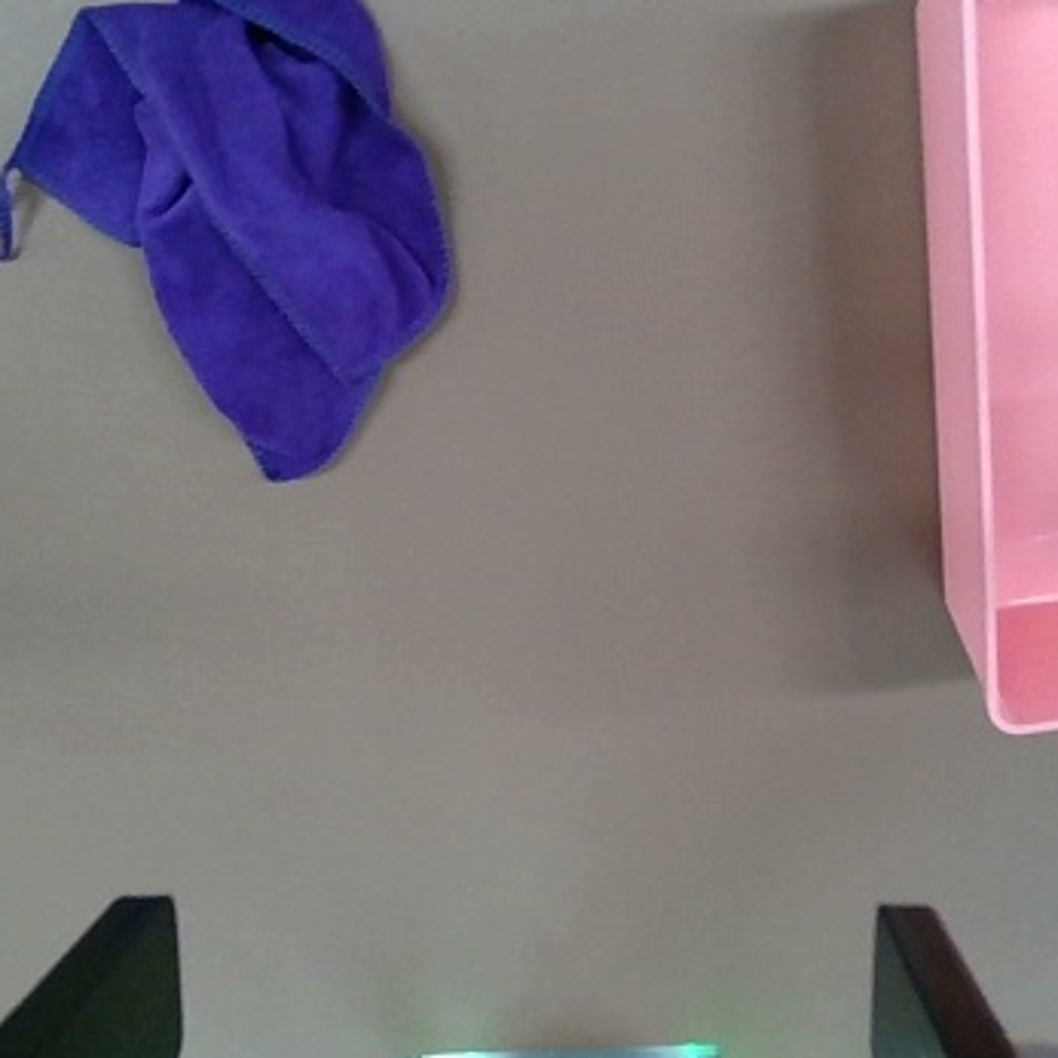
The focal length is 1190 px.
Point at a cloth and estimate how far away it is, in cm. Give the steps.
Location: (218, 126)
Edge pixels: (67, 40), (427, 329)
Apparent size = √((427 - 67)² + (329 - 40)²) = 462 px
Physical size ≈ 19.2 cm
Distance = focal length · physical size / apparent size = 1190 · 19.2 / 462 = 49.5 cm
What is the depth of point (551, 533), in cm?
58.6
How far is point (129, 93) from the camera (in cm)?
50.4
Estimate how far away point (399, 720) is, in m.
0.619
